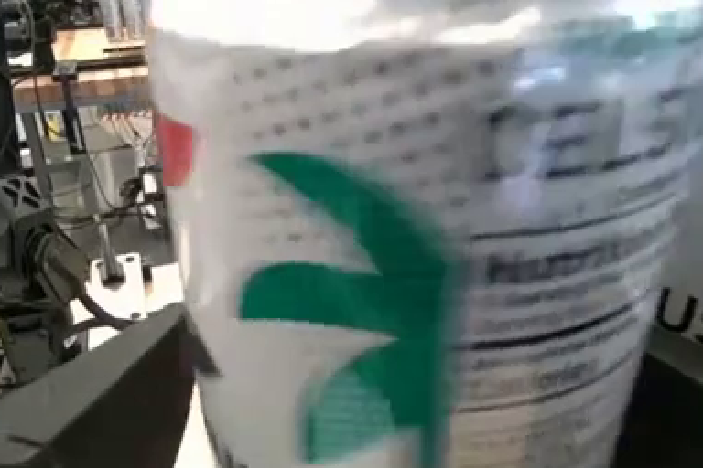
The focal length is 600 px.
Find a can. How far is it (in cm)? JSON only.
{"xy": [431, 103], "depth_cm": 5.5}
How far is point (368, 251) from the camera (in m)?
0.062
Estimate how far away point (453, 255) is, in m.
0.061
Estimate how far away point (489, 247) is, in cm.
6.1
